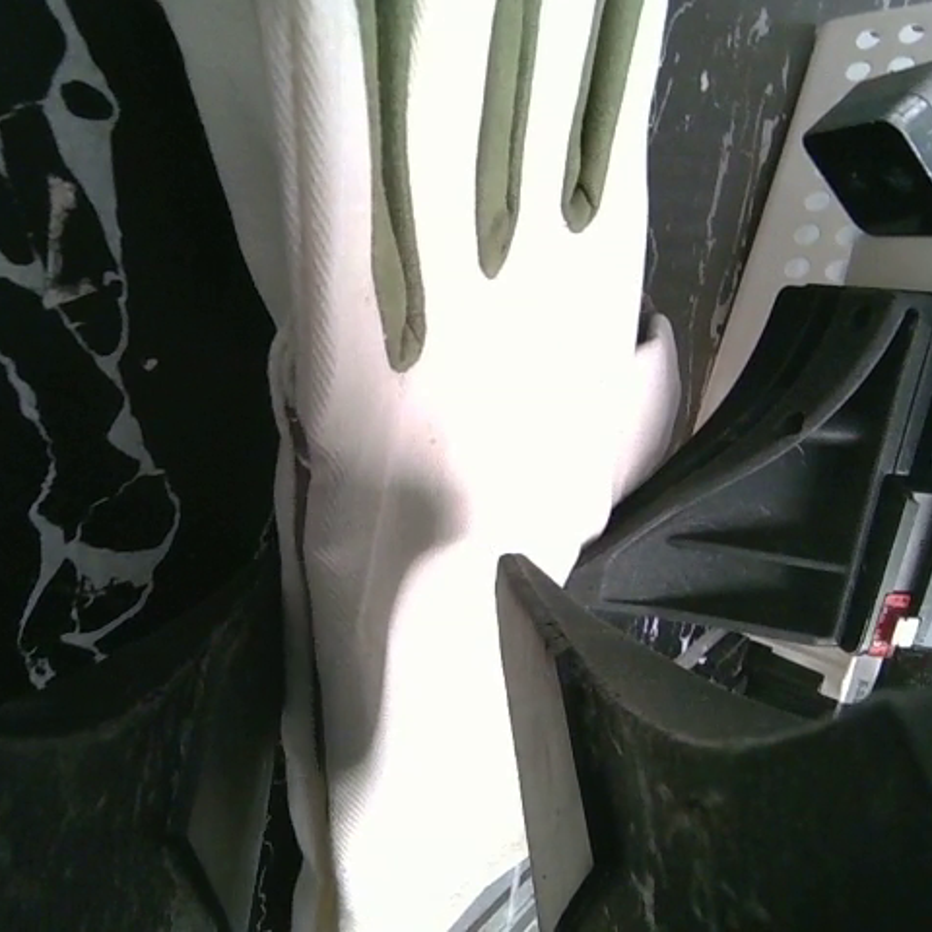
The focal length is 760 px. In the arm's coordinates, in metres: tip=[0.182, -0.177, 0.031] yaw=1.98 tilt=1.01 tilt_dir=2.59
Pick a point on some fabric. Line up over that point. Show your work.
Fabric: pixel (433, 160)
Where the gripper would land: (394, 568)
Offset right in the picture ≈ -0.002 m
Offset up in the picture ≈ 0.074 m
Picture right, in the arm's axes = (cos(yaw), sin(yaw)) = (cos(1.98), sin(1.98)) = (-0.398, 0.917)
Picture up, in the arm's axes = (-sin(yaw), cos(yaw)) = (-0.917, -0.398)
Move = offset right × picture right + offset up × picture up = -0.002 × (-0.398, 0.917) + 0.074 × (-0.917, -0.398) = (-0.067, -0.031) m
Target = tip + move = (0.182, -0.177) + (-0.067, -0.031) = (0.115, -0.208) m
Distance to move = √((-0.067)² + (-0.031)²) = 0.074 m
Lined up before moving (within 0.02 m)? 0.074 ≥ 0.02, so no
